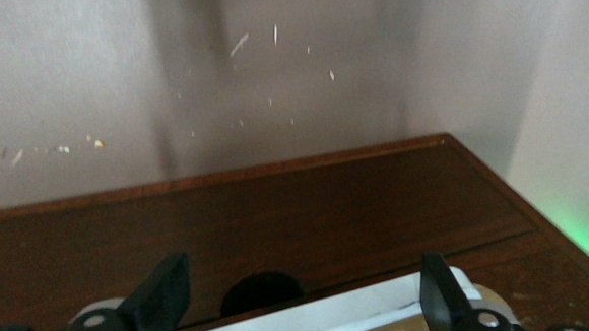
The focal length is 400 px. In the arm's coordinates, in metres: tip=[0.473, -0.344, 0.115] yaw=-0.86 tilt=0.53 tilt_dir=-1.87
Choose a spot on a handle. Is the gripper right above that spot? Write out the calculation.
Handle: at (336, 316)
Where the gripper would land: (303, 268)
Gap right in the picture ≈ 0.006 m
Gap up in the picture ≈ 0.001 m
Picture right, in the arm's axes = (cos(yaw), sin(yaw)) = (cos(-0.86), sin(-0.86)) = (0.652, -0.758)
Picture up, in the arm's axes = (-sin(yaw), cos(yaw)) = (0.758, 0.652)
Move = gap right × picture right + gap up × picture up = 0.006 × (0.652, -0.758) + 0.001 × (0.758, 0.652) = (0.005, -0.004) m
Goal = tip + move = (0.473, -0.344) + (0.005, -0.004) = (0.478, -0.348) m
Distance to move = √(0.005² + (-0.004)²) = 0.006 m
Lined up (within 0.02 m)? 0.006 < 0.02, so yes
